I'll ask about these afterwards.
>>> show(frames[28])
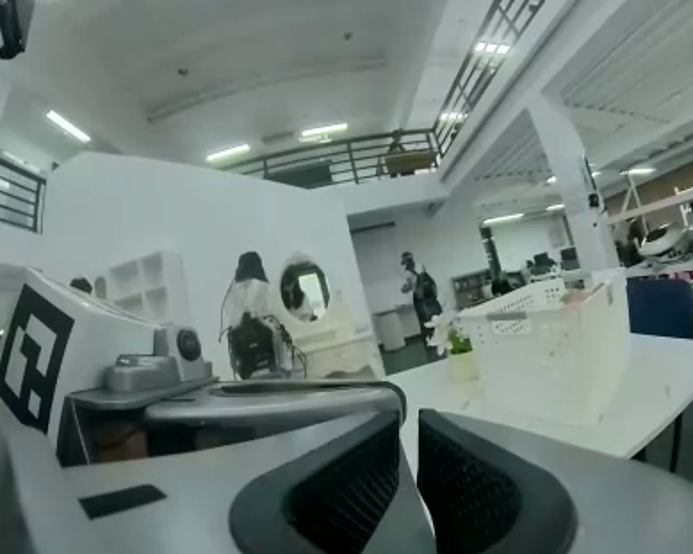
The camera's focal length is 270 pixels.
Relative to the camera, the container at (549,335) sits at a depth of 0.3 meters.
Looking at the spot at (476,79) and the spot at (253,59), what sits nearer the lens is the spot at (476,79).
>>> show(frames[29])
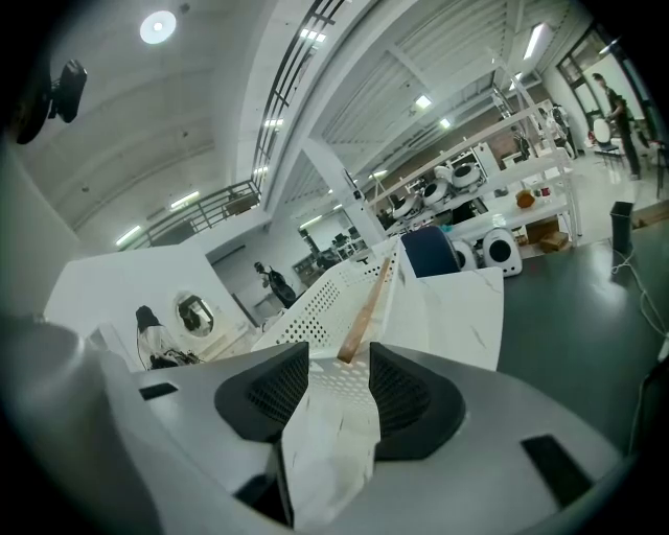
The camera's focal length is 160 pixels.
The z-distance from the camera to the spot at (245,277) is 4.1 meters.
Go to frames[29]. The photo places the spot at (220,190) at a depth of 3.3 meters.
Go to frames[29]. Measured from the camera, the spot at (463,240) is 1.2 meters away.
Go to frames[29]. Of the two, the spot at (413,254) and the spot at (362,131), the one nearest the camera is the spot at (413,254).
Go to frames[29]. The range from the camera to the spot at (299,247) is 5.0 meters.
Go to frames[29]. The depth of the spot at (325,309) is 0.4 meters.
